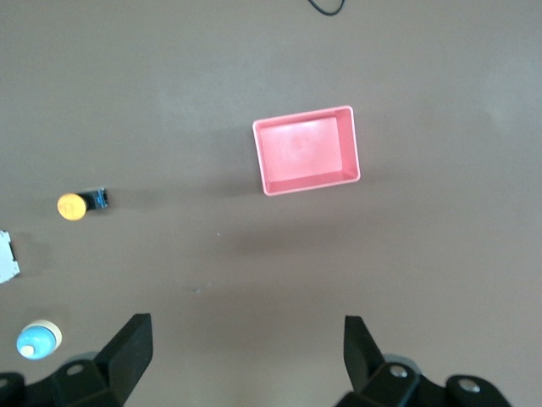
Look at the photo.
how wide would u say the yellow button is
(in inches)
1.5
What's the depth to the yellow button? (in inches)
18.3
